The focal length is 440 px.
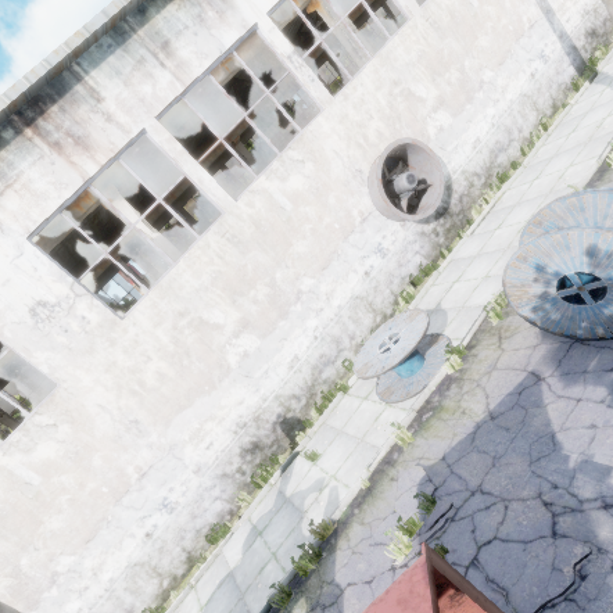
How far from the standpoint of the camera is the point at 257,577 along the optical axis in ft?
27.6

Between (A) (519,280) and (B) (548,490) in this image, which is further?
(A) (519,280)

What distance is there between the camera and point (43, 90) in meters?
10.1

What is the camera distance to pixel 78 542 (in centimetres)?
959

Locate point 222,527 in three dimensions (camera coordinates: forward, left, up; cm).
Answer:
(1035, 209, -550)

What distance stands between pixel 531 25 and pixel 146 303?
15111 millimetres

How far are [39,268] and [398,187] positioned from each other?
9.46 meters

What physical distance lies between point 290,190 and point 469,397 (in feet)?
23.3

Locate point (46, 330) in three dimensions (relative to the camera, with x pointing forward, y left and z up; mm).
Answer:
(9721, 5825, -582)

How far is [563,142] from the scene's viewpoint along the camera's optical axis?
13741mm

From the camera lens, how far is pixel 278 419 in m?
11.6

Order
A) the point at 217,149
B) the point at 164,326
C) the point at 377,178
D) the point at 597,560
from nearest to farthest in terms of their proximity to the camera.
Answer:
the point at 597,560, the point at 164,326, the point at 377,178, the point at 217,149

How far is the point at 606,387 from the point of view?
6.23 meters

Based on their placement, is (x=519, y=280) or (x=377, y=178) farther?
(x=377, y=178)

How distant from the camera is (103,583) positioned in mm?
9710

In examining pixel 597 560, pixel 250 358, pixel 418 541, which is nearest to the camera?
pixel 597 560

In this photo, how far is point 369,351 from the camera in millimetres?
10454

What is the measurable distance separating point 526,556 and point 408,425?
3725 millimetres

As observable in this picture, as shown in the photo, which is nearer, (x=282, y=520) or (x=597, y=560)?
(x=597, y=560)

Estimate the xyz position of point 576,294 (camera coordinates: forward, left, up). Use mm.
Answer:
(6878, -4037, 130)

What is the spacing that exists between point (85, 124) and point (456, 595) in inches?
449

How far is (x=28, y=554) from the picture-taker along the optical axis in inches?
362

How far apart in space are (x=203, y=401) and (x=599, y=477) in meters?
8.36
